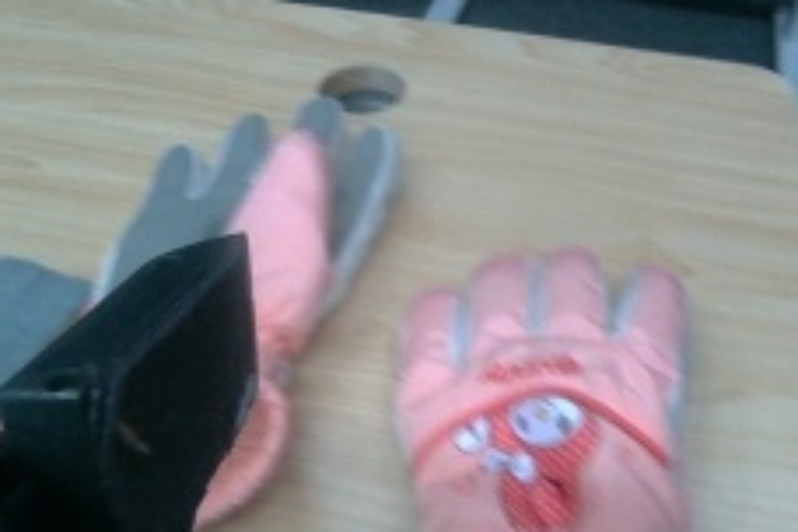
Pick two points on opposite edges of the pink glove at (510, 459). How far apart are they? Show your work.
Physical span ≈ 8.4 cm
Edges: (412, 462), (678, 454)
Span in pixels = √((678 − 412)² + (462 − 454)²) = 266 px
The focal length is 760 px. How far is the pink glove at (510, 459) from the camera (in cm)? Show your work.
Depth = focal length × physical span ÷ span in pixels = 760 × 8.4 ÷ 266 = 24.0 cm
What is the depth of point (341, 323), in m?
0.319
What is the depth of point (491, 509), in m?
0.222
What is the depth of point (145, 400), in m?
0.066
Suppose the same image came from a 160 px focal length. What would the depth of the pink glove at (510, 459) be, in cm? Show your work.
Depth = focal length × physical span ÷ span in pixels = 160 × 8.4 ÷ 266 = 5.1 cm
